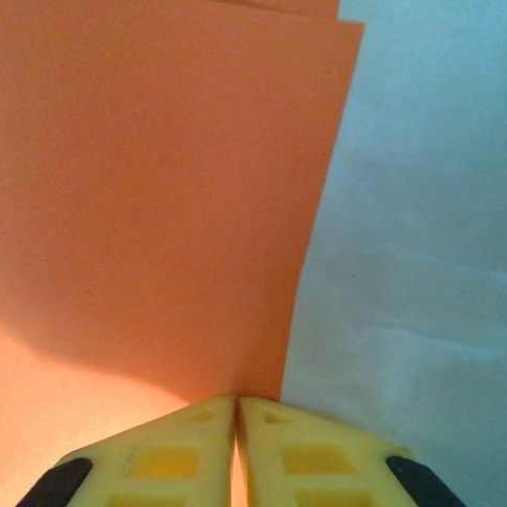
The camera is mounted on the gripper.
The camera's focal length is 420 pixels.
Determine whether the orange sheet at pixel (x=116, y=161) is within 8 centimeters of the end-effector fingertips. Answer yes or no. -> yes
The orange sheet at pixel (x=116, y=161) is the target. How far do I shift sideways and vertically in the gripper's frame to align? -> 2.6 centimeters left; 5.4 centimeters up
